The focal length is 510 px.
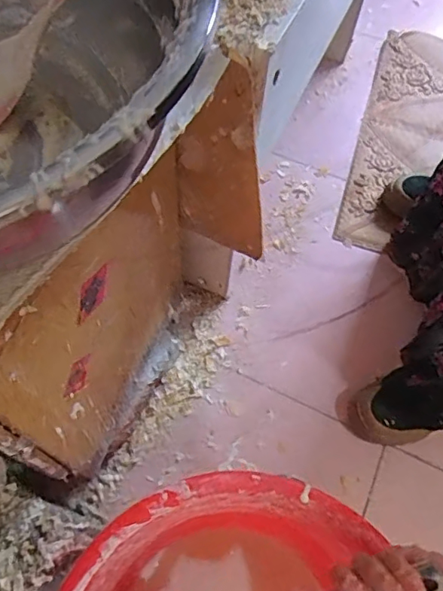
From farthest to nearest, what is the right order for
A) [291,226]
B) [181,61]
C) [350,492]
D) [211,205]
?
[291,226] > [350,492] > [211,205] > [181,61]

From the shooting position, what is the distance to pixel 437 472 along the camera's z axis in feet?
2.723

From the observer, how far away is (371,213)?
3.476 ft

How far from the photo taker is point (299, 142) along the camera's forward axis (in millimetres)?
1132

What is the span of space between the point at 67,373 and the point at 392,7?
4.394 feet

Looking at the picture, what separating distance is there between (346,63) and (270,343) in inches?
30.14

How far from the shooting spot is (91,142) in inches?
8.82

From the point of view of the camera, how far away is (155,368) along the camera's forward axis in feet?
2.761

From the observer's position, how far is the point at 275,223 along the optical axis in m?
1.044

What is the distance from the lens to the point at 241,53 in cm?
44.5

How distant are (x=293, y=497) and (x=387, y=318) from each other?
1.760ft

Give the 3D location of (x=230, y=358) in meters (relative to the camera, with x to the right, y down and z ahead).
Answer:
(0.014, 0.111, 0.910)

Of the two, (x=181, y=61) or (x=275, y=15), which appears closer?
(x=181, y=61)

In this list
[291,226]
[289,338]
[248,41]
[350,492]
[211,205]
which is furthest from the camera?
[291,226]

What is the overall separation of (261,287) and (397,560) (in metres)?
0.587

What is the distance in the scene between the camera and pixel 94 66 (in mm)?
427

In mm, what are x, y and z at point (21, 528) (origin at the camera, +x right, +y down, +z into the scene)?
(-231, 268, 589)

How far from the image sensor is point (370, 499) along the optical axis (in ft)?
2.678

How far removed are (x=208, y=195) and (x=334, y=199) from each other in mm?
514

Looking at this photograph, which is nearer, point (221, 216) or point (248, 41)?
point (248, 41)

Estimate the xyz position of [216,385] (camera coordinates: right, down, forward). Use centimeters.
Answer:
(-1.0, 15.4, 88.7)

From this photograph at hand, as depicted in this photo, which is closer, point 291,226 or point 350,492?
point 350,492

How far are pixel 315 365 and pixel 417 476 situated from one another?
234 mm
